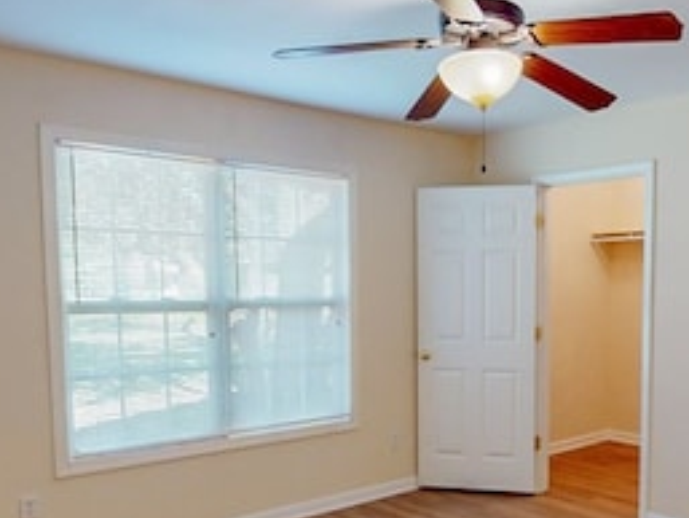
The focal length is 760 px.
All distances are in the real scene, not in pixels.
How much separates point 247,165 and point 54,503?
75.1 inches

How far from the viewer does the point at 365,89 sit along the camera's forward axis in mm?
4011

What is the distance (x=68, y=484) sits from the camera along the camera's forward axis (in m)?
3.76

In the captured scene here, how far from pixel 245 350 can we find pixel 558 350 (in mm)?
2700

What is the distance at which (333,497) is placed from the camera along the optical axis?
4524mm

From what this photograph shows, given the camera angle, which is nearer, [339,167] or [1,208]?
[1,208]

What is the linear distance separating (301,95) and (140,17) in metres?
1.19

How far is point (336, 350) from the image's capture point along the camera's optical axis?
15.2ft

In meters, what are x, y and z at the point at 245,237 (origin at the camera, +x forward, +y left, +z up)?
(4.32, 0.49, 0.10)

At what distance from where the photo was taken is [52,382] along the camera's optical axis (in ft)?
12.2

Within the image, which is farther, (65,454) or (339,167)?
(339,167)

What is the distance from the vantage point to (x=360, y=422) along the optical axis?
466 cm

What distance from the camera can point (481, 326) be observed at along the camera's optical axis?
4.72 m

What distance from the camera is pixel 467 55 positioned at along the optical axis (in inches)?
88.9

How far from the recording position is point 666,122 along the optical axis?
3842 mm

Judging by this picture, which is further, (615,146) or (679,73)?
(615,146)

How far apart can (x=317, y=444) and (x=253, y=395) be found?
1.66ft

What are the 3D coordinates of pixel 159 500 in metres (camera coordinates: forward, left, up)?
(3.98, 0.90, -1.23)

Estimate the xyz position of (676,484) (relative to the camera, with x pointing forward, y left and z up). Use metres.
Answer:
(3.71, -1.78, -1.21)

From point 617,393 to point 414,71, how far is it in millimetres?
3729

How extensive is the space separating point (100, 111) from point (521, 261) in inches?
94.7
